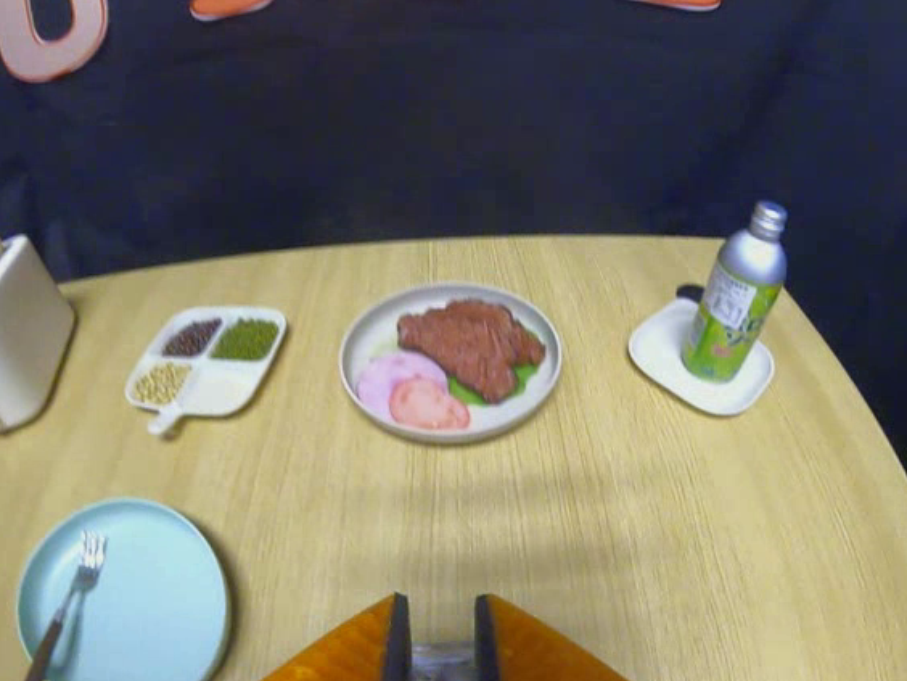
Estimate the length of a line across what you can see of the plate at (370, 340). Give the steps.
True span ≈ 20.7 cm
Edge pixels: (340, 363), (560, 363)
Apparent span = 560 − 340 = 220 px
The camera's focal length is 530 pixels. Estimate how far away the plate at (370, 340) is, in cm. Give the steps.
Depth = focal length × true span ÷ apparent span = 530 × 20.7 ÷ 220 = 49.9 cm
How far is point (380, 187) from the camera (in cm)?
68.2
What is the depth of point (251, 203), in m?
0.706
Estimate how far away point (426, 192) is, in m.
0.685
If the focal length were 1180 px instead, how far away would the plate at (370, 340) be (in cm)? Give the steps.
Depth = focal length × true span ÷ apparent span = 1180 × 20.7 ÷ 220 = 111.0 cm
